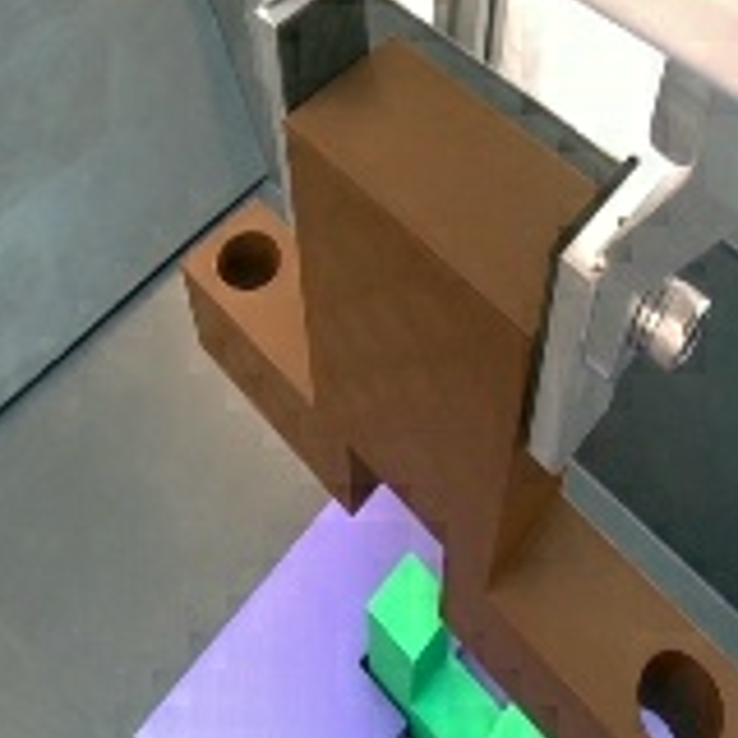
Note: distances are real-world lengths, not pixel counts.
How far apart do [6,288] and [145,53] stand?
0.168 metres

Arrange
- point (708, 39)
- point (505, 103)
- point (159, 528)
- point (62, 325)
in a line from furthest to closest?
point (62, 325) > point (159, 528) > point (505, 103) > point (708, 39)

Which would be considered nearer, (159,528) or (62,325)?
(159,528)

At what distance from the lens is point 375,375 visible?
16.1 centimetres

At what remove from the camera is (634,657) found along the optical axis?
0.537ft

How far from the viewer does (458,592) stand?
18.1cm

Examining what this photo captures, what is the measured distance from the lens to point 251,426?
503mm

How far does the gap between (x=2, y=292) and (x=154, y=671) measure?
0.761 feet

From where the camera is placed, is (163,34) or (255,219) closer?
(255,219)

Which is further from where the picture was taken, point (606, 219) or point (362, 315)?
point (362, 315)

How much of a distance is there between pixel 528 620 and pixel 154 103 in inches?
19.12

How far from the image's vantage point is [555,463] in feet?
0.419

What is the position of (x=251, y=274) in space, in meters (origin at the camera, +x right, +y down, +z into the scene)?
(-0.039, -0.023, 0.243)

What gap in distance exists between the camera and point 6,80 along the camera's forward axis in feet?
1.693

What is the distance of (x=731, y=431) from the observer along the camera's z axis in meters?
0.401

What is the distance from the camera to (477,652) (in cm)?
19.0

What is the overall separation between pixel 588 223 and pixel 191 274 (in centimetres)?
14.7

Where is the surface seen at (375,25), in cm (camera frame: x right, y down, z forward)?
(0.5, -16.1, 46.6)

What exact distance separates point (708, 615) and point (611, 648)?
317 millimetres

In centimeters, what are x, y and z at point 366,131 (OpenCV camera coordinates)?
(0.0, -3.4, 14.1)

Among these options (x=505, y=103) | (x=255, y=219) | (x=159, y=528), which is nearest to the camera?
(x=255, y=219)

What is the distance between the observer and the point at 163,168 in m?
0.568

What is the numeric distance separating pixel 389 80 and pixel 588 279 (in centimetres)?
6.4
